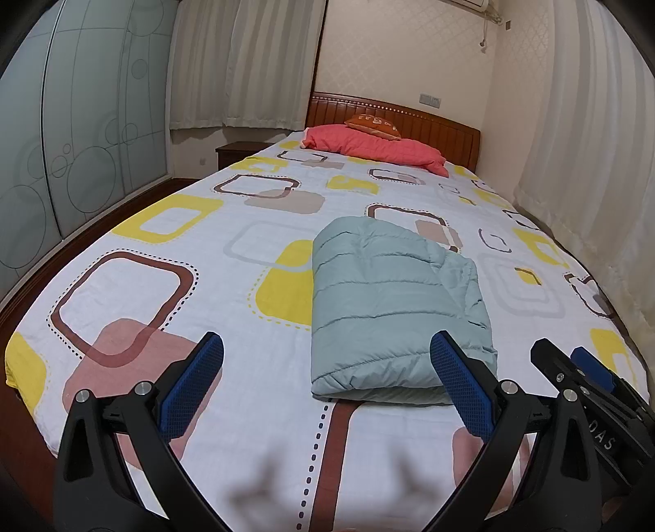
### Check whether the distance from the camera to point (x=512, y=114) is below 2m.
Yes

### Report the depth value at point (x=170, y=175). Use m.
2.107m

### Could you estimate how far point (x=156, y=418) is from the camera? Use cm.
5.3cm

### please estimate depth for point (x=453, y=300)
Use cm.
29.3cm

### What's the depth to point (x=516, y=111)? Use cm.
101.7cm

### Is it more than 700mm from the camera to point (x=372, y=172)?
Yes

